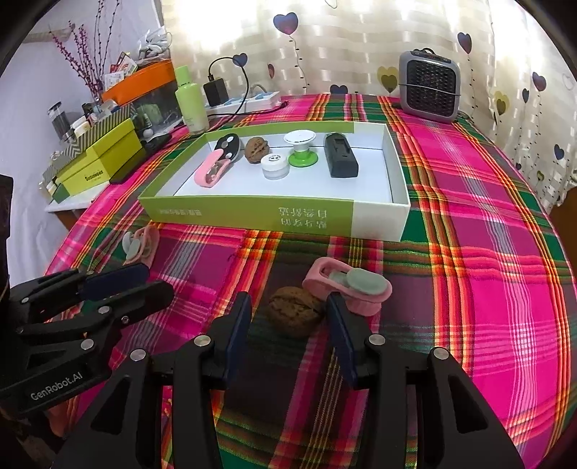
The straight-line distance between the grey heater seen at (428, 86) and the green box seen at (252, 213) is fifteen inches.
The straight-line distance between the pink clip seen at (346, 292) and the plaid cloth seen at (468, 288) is four inches.
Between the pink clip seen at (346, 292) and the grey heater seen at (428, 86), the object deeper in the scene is the grey heater.
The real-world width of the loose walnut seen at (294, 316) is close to one inch.
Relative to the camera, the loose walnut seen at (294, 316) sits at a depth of four inches.
